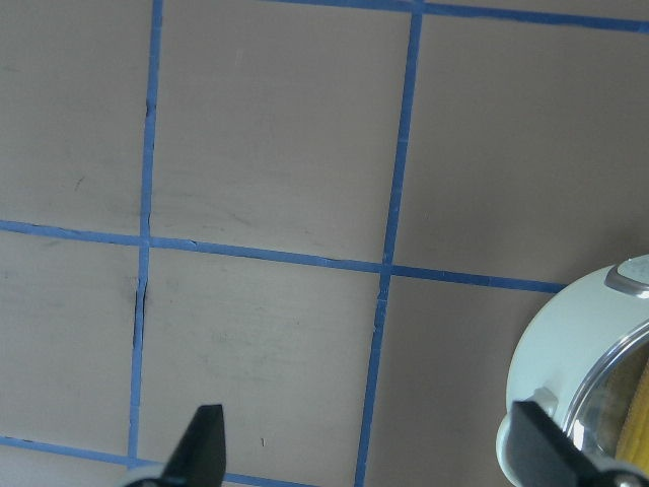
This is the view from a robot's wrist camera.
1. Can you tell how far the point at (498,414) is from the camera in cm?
46.0 cm
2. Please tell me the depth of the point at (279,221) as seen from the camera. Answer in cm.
45.5 cm
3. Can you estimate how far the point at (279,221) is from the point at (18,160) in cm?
27.1 cm
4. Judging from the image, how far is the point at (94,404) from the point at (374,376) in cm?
29.7 cm
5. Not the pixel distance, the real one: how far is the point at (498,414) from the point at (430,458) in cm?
8.1 cm
